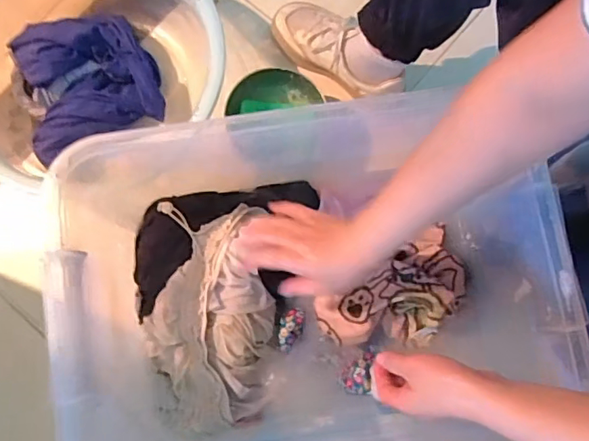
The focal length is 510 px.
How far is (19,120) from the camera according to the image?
796 mm

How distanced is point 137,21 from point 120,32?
8.2 centimetres

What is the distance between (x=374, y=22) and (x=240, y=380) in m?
0.455

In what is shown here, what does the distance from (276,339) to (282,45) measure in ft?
1.437

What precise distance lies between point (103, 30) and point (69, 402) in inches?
21.59

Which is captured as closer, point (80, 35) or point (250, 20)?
point (80, 35)

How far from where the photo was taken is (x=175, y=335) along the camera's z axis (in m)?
0.593

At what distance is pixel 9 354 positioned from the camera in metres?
0.770

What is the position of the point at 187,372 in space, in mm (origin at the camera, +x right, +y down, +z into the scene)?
(-126, 179, 605)

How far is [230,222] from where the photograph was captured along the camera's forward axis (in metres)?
0.617

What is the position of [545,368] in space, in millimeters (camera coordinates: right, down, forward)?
(367, 218, 752)

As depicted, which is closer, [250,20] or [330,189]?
[330,189]

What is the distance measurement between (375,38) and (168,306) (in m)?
0.410

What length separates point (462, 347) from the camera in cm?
64.6

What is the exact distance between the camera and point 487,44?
2.668 ft

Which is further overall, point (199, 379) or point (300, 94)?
point (300, 94)

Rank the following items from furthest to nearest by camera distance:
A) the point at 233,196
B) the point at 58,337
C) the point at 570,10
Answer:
the point at 233,196 > the point at 58,337 > the point at 570,10

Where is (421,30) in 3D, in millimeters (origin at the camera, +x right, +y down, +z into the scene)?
(143, -215, 580)

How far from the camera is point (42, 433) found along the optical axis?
74.4 centimetres

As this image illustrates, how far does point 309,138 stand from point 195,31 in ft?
1.164

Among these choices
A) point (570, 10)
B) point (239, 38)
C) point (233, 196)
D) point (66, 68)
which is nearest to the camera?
point (570, 10)

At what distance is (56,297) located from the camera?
1.573 ft

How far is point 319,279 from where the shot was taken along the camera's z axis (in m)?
0.524
